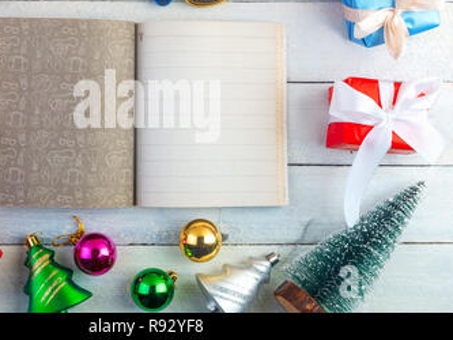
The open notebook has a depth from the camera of 736 mm.
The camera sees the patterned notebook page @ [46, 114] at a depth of 735 mm.
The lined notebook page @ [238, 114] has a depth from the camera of 745 mm.
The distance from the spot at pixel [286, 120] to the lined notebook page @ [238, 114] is 50 mm.
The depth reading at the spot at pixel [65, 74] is 736 mm.
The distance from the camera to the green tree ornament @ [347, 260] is 693 mm.
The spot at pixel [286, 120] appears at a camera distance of 754 mm.
